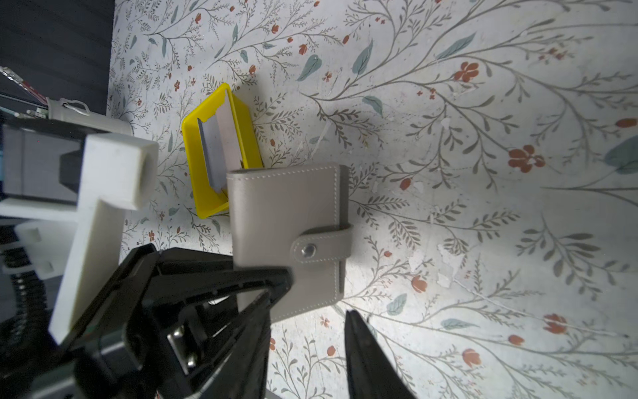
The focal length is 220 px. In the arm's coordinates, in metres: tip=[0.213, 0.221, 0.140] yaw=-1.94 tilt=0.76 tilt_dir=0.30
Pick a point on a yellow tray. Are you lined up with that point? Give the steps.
Yellow tray: pixel (211, 202)
Where the gripper would land, going straight down: (377, 266)
Gap right in the image ≈ -0.186 m
Gap up in the image ≈ 0.060 m
Image right, in the arm's axes = (cos(yaw), sin(yaw)) = (cos(-1.94), sin(-1.94)) = (-0.361, -0.933)
Image up, in the arm's axes = (-sin(yaw), cos(yaw)) = (0.933, -0.361)
Move = gap right × image right + gap up × image up = -0.186 × (-0.361, -0.933) + 0.060 × (0.933, -0.361) = (0.123, 0.152) m
Target = tip + move = (0.213, 0.221) + (0.123, 0.152) = (0.336, 0.373) m
Length of the move = √(0.123² + 0.152²) = 0.196 m
Lined up (within 0.02 m)? 0.196 ≥ 0.02, so no
